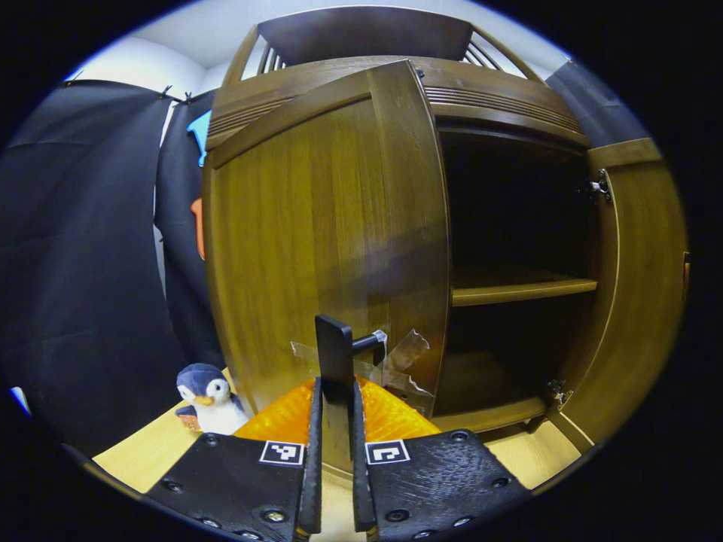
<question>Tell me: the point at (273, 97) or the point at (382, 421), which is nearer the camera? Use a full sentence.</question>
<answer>The point at (273, 97) and the point at (382, 421) differ in depth, and the closer of them is the point at (382, 421).</answer>
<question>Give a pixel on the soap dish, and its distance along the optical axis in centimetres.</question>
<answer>I can't tell, because I don't see any soap dish.</answer>
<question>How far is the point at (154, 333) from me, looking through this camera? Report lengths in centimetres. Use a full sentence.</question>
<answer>Along the camera's viewing axis, the point at (154, 333) is 52.4 centimeters out.</answer>
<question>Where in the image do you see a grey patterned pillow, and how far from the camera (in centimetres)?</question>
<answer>I can't tell, because I don't see any grey patterned pillow.</answer>
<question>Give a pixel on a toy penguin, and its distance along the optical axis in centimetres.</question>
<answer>(207, 400), 28.1 centimeters</answer>
